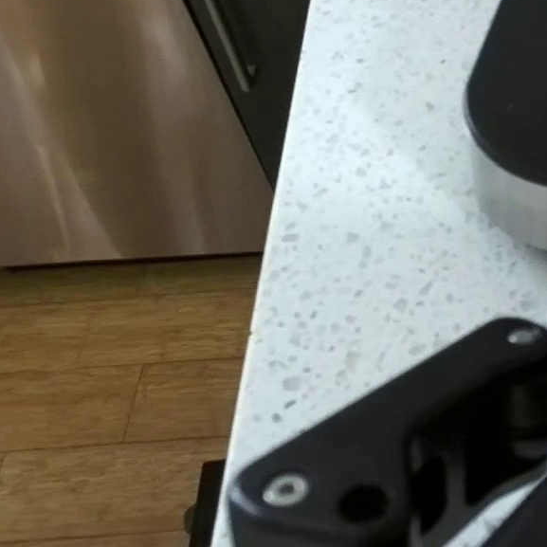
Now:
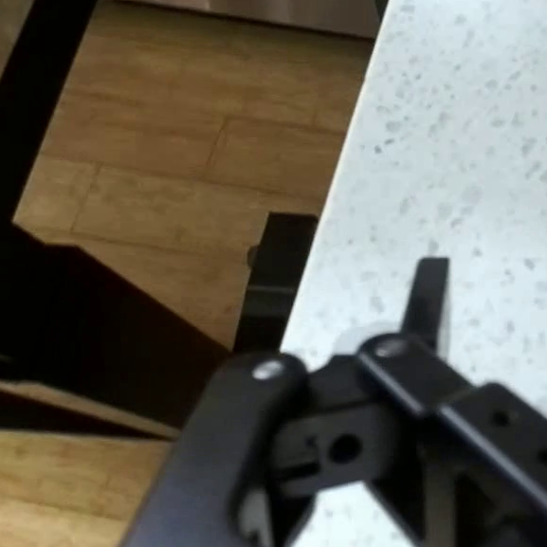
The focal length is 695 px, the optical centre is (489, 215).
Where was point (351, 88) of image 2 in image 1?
hidden
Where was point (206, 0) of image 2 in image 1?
[114, 248]
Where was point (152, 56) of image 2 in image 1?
[55, 319]
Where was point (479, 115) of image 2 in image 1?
[392, 343]
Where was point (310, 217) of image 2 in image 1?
hidden
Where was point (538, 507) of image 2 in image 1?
on the gripper
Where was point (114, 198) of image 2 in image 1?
[21, 488]
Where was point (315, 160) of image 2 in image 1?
hidden
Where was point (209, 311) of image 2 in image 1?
out of view
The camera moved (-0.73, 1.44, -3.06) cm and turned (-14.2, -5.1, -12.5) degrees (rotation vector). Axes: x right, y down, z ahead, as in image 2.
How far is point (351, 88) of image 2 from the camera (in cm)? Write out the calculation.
Match in image 1: hidden, so can't triangulate
Depth: about 127.4 cm
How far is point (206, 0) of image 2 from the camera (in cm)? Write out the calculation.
Match in image 1: (114, 248)
Lens distortion: small
Without the rotation = (114, 248) rotated by (14.2, 5.1, 12.5) degrees = (200, 2)
Disparity in x = 200 - 206 = -6 px, too small to triangulate
Depth: about 124.8 cm
